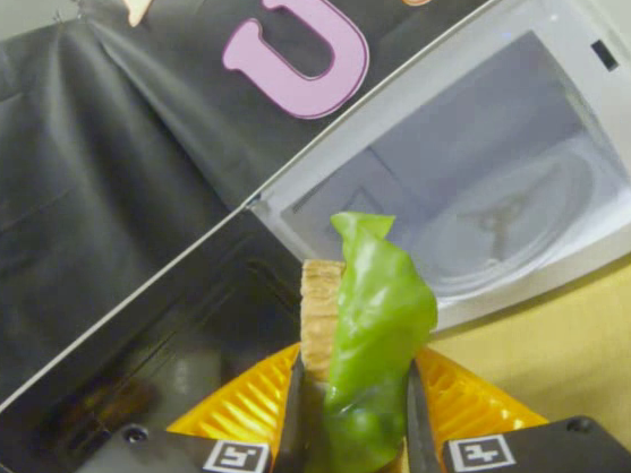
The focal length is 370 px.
* **far object pixel (239,330) vs pixel (205,154):** pixel (205,154)
* **far object pixel (431,129) vs pixel (131,304):** pixel (431,129)
* **far object pixel (427,266) vs pixel (187,24):** pixel (187,24)
